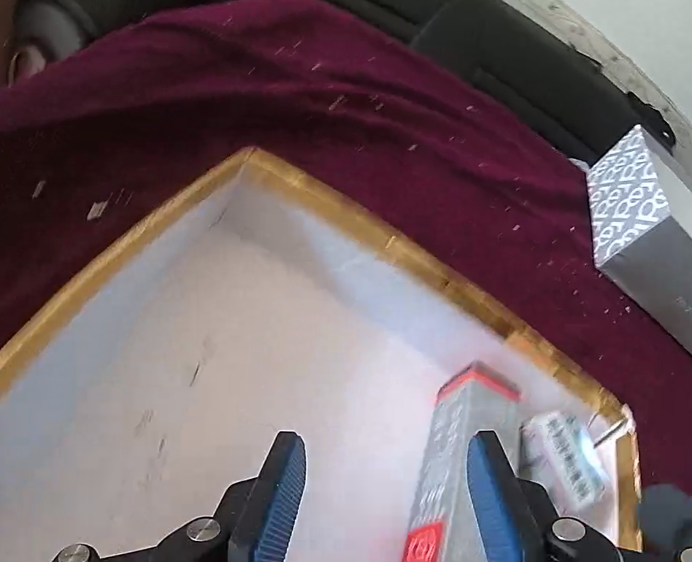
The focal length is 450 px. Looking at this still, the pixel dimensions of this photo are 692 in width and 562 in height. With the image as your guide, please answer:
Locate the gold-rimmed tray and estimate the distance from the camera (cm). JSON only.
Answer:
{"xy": [306, 187], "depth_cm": 17.8}

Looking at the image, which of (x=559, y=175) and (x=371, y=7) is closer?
(x=559, y=175)

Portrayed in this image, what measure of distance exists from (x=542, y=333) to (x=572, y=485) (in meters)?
0.129

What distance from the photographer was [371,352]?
0.187 meters

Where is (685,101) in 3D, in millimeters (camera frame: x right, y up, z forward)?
(1240, 726, 1227)

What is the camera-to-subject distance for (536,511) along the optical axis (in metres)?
0.074

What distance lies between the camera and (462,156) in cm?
36.1

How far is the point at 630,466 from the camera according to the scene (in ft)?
0.520

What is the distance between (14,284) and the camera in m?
0.133

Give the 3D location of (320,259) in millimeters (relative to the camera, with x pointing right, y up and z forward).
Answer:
(-11, 9, 188)

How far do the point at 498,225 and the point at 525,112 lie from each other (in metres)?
1.117

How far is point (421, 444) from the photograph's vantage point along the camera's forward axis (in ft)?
0.554

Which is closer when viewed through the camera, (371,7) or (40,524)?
(40,524)

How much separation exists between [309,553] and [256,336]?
0.266 ft

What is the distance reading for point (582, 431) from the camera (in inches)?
6.61

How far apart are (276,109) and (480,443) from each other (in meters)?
0.228

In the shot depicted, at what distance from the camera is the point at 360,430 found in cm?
16.2

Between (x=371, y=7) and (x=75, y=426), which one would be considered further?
(x=371, y=7)
